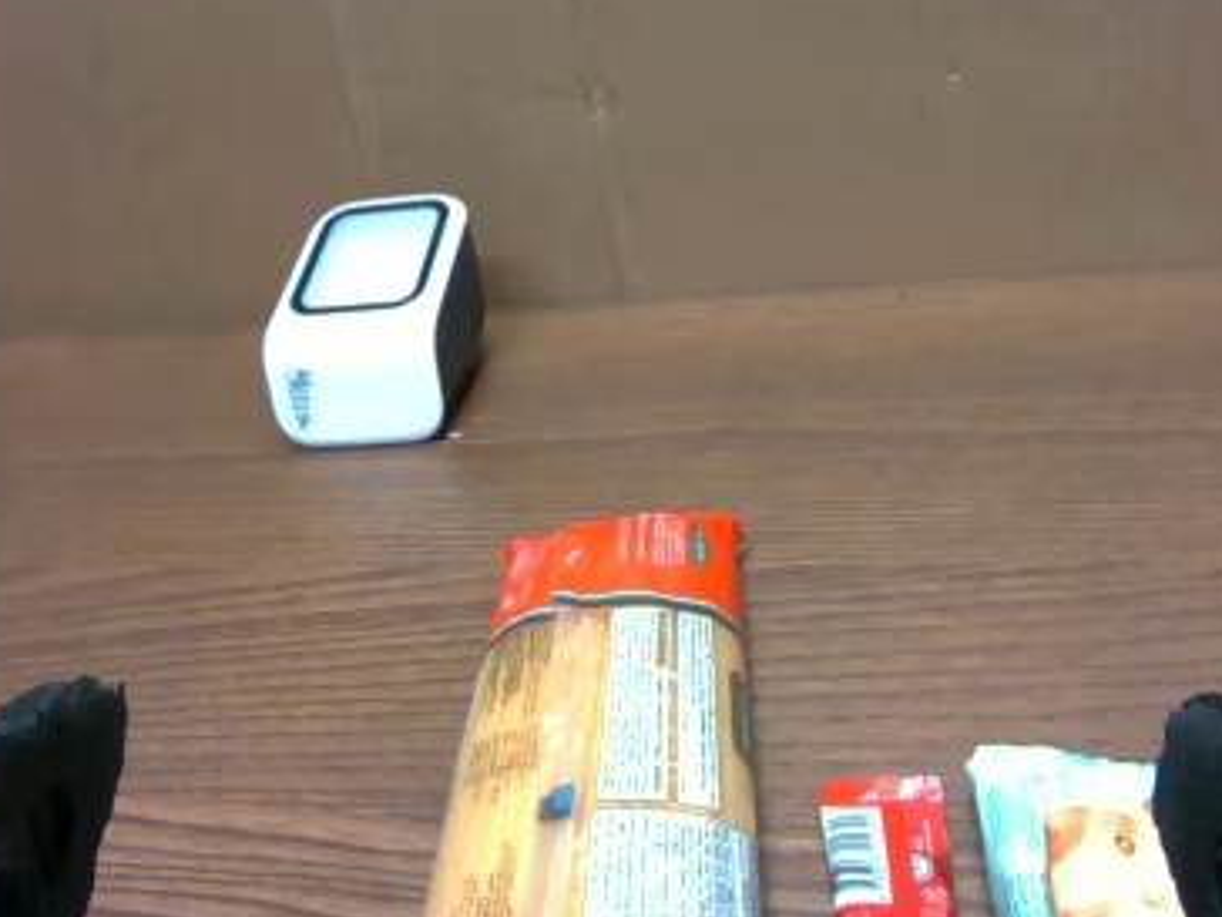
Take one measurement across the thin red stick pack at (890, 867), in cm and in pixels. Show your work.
True size ≈ 3.0 cm
Edges: (830, 873), (947, 862)
Size in pixels = √((947 - 830)² + (873 - 862)²) = 118 px
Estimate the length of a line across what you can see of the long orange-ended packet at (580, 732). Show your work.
True size ≈ 8.4 cm
Edges: (464, 732), (750, 732)
Size in pixels = 750 - 464 = 286 px
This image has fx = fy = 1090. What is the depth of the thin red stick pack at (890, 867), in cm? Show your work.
Depth = focal length × true size / size in pixels = 1090 × 3.0 / 118 = 27.7 cm
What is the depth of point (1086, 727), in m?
0.32
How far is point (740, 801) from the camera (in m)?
0.28
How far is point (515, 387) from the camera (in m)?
0.57
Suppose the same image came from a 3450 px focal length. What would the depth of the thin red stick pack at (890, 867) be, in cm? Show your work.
Depth = focal length × true size / size in pixels = 3450 × 3.0 / 118 = 87.7 cm
